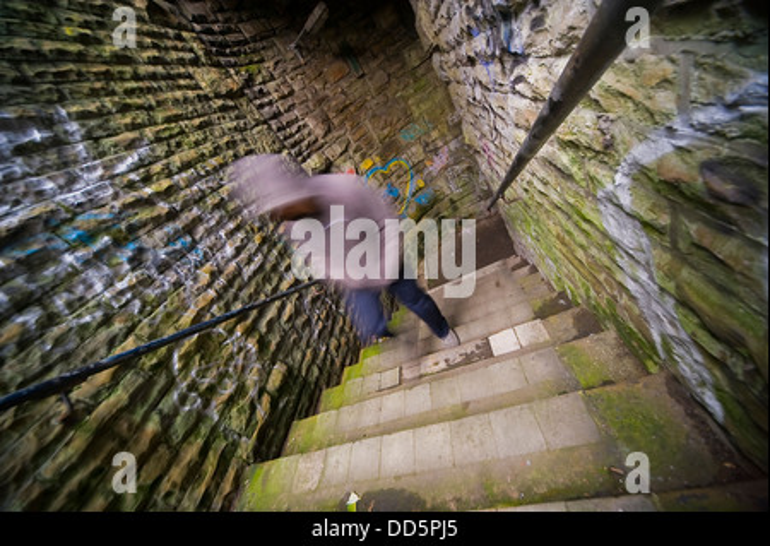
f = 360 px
How long is the worn concrete step @ column 517, row 454 please? Give it in inches.
=> 57.1 inches
In this picture, how far from the camera is the worn concrete step @ column 517, row 454? Give it in inches.
=> 43.7 inches
